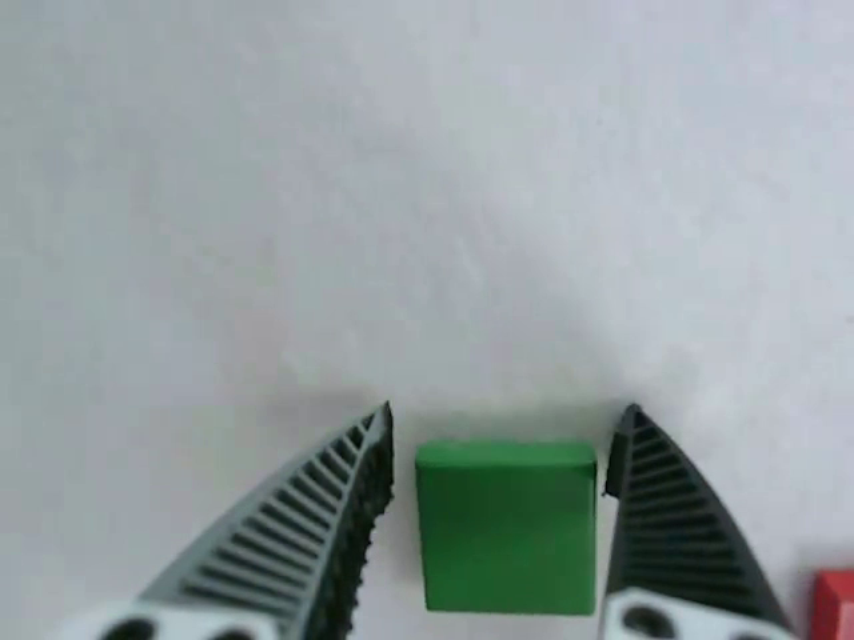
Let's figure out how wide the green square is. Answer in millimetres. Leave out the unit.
34

